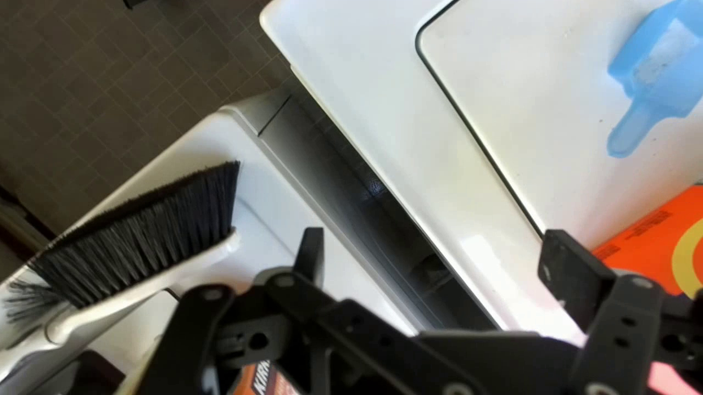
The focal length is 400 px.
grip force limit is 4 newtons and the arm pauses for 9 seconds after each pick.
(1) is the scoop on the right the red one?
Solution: no, it's light blue
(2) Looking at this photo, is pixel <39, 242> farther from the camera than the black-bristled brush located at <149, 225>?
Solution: yes
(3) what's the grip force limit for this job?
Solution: the grip force limit is 4 newtons.
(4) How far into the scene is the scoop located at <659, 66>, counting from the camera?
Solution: approx. 33.9 centimetres
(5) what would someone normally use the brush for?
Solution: it's normally used for sweeping up dust and dirt.
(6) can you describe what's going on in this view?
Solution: the camera is looking down past a black gripper at two white surfaces, which look like the tops of appliances, with a dark gap between them. a brush lies on the left one, while a light blue scoop and something bright orange with a yellow design are on the right one. a dark brown tiled floor shows at the upper left.
